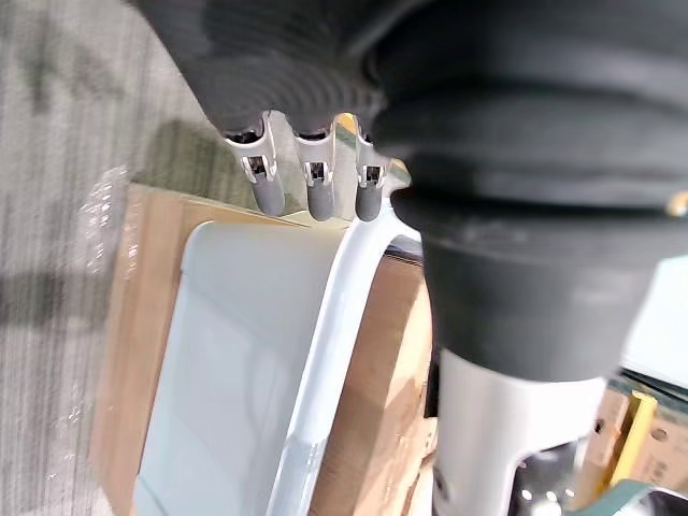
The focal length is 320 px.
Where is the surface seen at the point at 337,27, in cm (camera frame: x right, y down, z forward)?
(-0.3, -4.3, 5.8)

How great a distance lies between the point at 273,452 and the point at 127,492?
30.7 centimetres

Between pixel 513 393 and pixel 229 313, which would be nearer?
pixel 513 393

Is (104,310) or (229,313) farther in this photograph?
(104,310)

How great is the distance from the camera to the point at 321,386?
0.665 ft

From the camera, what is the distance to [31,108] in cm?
40.3

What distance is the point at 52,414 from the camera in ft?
1.636

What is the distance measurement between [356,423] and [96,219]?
48.1 centimetres

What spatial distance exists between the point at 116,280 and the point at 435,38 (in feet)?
1.766

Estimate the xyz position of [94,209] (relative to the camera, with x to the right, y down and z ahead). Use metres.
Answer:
(-0.381, -0.088, 0.474)

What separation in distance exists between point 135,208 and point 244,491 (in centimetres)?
39.0

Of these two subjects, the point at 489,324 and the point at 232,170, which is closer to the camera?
the point at 489,324

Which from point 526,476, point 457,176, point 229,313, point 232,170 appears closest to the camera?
point 457,176

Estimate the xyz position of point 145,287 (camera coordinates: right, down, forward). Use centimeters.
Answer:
(-26.7, 2.4, 41.6)

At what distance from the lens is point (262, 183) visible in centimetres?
14.5

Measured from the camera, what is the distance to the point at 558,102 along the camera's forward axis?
0.045 meters

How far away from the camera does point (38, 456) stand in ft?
1.626

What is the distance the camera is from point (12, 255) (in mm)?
424

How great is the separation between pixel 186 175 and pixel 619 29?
645 millimetres

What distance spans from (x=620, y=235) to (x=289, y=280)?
20.8 centimetres

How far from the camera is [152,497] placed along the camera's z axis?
1.108ft

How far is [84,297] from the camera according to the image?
1.629 feet

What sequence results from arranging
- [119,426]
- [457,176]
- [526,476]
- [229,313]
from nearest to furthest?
[457,176] < [526,476] < [229,313] < [119,426]
